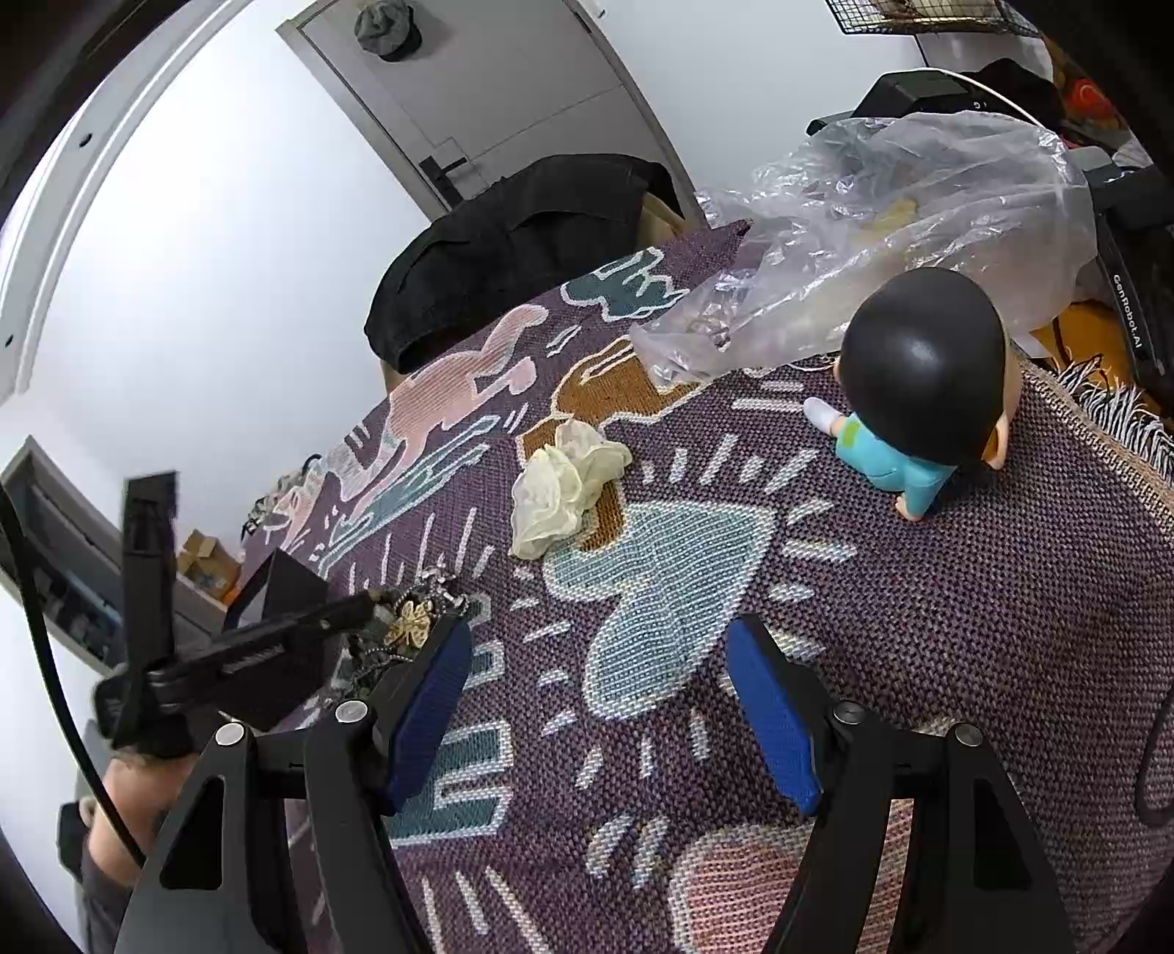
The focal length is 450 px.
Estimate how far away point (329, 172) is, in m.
1.06
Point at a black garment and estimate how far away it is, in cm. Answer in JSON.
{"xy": [564, 216], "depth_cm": 50.7}
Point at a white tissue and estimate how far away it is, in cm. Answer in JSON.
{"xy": [560, 485], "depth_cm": 21.6}
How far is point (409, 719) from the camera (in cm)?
7.2
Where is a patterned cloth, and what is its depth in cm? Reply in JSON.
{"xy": [596, 803], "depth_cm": 13.8}
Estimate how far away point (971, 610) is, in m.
0.11
